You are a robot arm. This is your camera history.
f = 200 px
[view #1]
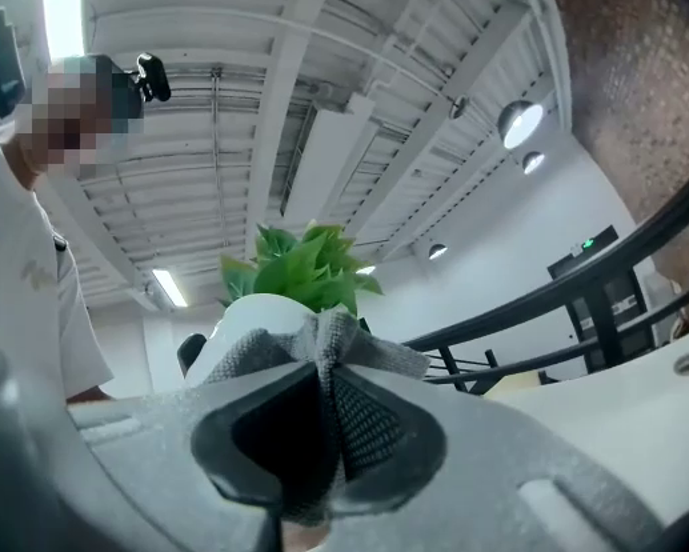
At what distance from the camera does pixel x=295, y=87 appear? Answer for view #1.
Approximately 1.27 meters.

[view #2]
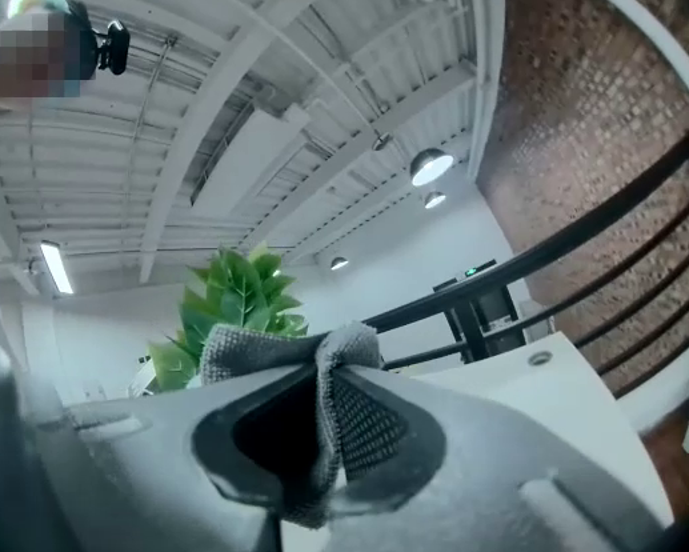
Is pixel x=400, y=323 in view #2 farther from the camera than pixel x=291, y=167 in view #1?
Nope.

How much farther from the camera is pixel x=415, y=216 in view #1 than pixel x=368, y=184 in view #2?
0.73 meters.

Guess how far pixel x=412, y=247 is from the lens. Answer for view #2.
Approximately 5.81 meters.

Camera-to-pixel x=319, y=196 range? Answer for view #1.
Approximately 2.28 meters.

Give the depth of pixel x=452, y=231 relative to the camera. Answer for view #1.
Approximately 5.61 meters.

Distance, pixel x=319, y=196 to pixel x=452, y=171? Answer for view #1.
Approximately 3.15 meters.

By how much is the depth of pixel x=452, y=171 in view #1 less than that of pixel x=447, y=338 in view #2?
1.68 meters.

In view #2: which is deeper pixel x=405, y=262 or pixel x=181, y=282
Pixel x=405, y=262.

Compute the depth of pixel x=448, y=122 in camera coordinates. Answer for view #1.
Approximately 1.92 meters.

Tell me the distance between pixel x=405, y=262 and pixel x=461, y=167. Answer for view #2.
Approximately 3.16 meters.

